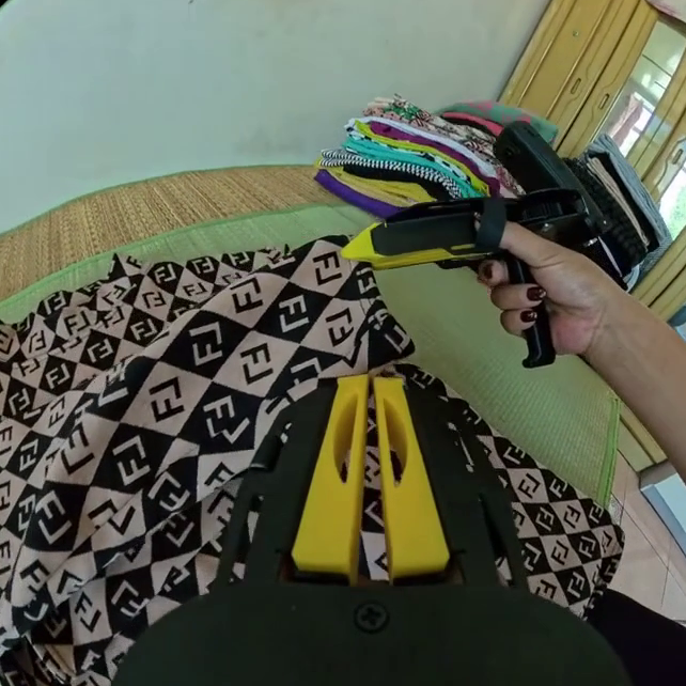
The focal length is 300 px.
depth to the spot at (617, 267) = 77.2cm
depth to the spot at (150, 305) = 33.4cm
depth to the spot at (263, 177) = 71.3cm
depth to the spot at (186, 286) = 37.4cm
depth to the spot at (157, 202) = 52.3cm
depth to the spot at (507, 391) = 40.4cm
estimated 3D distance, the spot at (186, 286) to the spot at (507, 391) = 47.7cm
